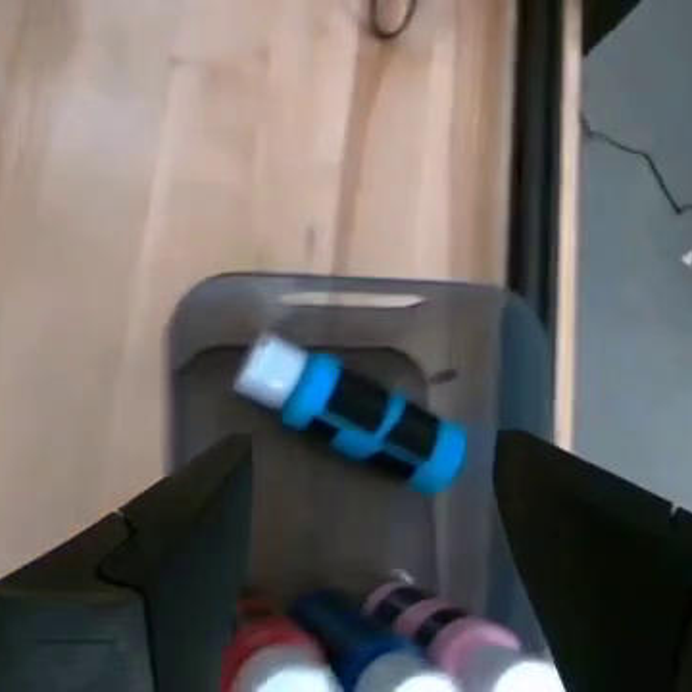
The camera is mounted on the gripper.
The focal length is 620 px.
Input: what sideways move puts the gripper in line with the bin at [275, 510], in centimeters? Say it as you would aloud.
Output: Three centimetres to the left
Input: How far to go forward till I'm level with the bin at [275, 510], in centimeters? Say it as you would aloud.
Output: Fourteen centimetres
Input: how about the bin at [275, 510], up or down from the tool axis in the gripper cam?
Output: Down
